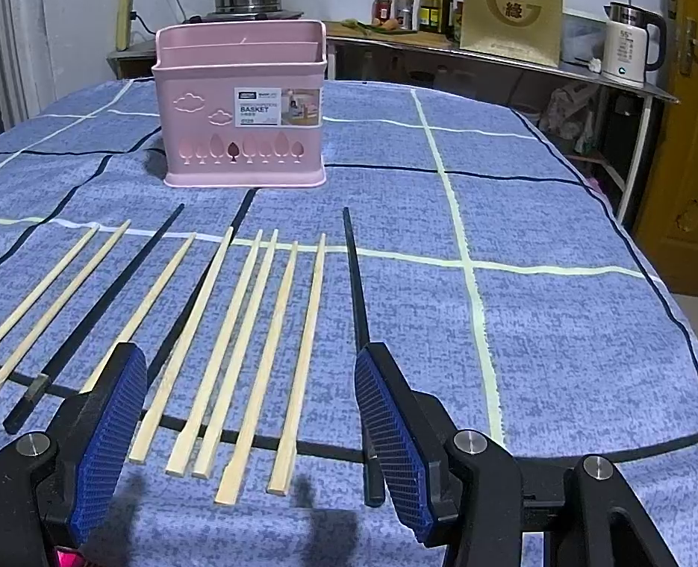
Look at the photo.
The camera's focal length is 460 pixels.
Query: Which is farther away in this picture, the surface at (487, 349) or the surface at (168, 16)?
Result: the surface at (168, 16)
Query: How far is it from the surface at (249, 315) over to the surface at (538, 248)?
Result: around 0.220 meters
Query: what is distance of the surface at (443, 358) to the camera
Result: around 0.238 meters
Query: Which lies at a shorter distance from the camera: the surface at (131, 389) or the surface at (249, 315)?
Result: the surface at (131, 389)
Query: Tell me the distance from the viewpoint to the surface at (538, 248).
Result: around 0.331 meters
Query: How distant is the surface at (487, 349) from the surface at (131, 389)?
Result: around 0.196 meters
Query: Quick one: depth of the surface at (188, 155)?
Result: around 0.370 meters
